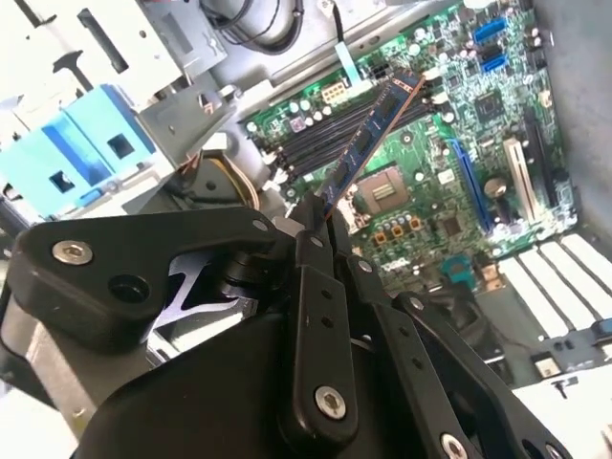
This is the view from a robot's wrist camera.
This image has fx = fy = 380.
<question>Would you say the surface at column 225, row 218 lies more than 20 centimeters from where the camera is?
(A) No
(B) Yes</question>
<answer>(A)</answer>
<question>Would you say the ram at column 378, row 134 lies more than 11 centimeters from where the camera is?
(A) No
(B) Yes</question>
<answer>(B)</answer>
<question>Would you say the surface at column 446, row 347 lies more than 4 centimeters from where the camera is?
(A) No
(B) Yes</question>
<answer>(B)</answer>
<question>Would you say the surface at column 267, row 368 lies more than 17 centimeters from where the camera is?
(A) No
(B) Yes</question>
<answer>(A)</answer>
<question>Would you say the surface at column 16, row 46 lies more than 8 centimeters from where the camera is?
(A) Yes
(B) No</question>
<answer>(A)</answer>
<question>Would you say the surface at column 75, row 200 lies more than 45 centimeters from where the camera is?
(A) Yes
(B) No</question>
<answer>(B)</answer>
